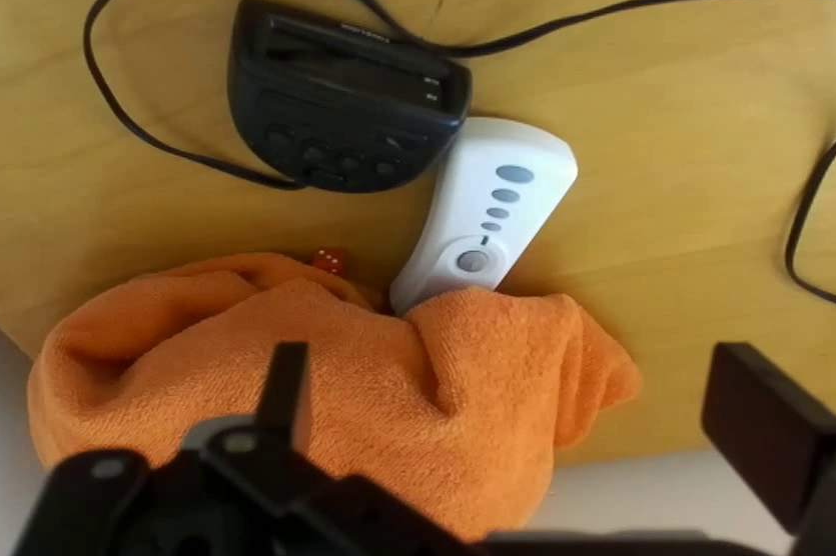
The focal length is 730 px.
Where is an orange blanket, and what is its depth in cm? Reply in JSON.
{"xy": [408, 393], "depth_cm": 30.8}
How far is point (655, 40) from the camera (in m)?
0.310
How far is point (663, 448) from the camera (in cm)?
54.9
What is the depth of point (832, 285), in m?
0.422
